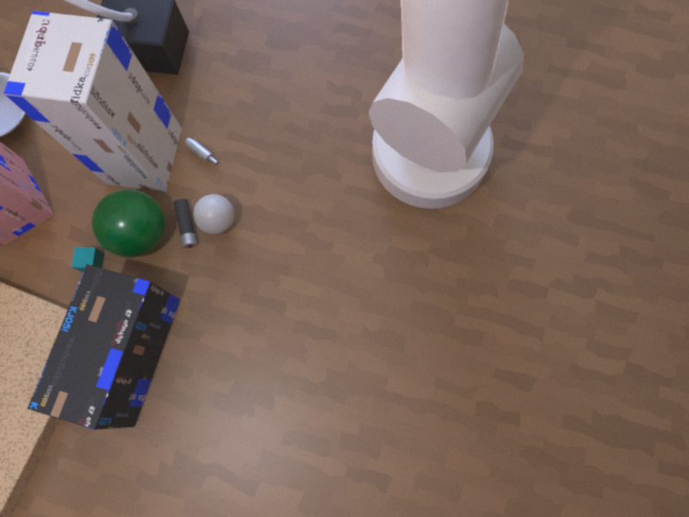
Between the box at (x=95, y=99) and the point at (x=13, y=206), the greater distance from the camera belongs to the point at (x=13, y=206).
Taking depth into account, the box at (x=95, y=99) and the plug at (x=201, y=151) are 16cm apart.
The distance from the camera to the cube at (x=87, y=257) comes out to 54cm.
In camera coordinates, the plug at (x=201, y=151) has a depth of 58cm.
